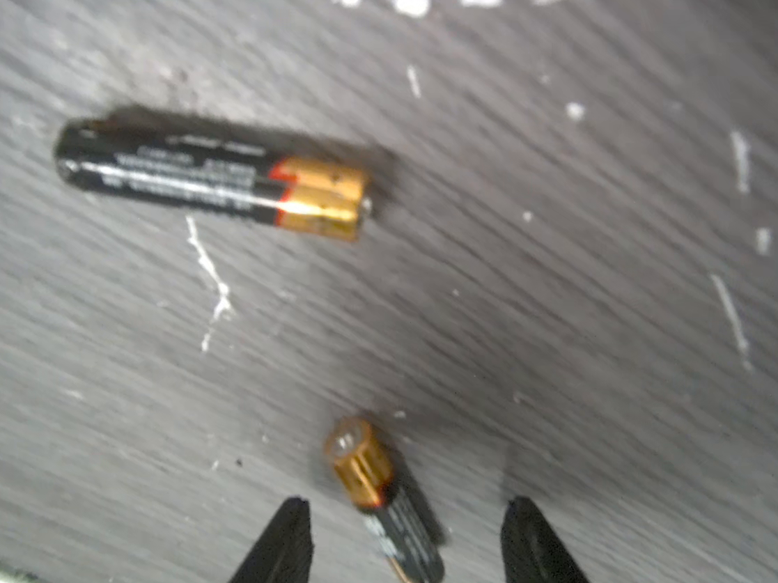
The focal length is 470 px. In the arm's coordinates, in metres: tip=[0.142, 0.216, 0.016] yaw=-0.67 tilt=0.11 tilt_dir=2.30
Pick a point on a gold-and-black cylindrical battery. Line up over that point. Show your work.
Gold-and-black cylindrical battery: at (382, 496)
Where the gripper would land: (404, 521)
Gap right in the image ≈ -0.004 m
Gap up in the image ≈ 0.007 m
Image right, in the arm's axes = (cos(yaw), sin(yaw)) = (cos(-0.67), sin(-0.67)) = (0.784, -0.621)
Image up, in the arm's axes = (-sin(yaw), cos(yaw)) = (0.621, 0.784)
Move = gap right * image right + gap up * image up = -0.004 * (0.784, -0.621) + 0.007 * (0.621, 0.784) = (0.001, 0.008) m
Goal = tip + move = (0.142, 0.216) + (0.001, 0.008) = (0.143, 0.224) m
Distance to move = sqrt(0.001^2 + 0.008^2) = 0.008 m
Lined up already (within 0.02 m)? 0.008 < 0.02, so yes
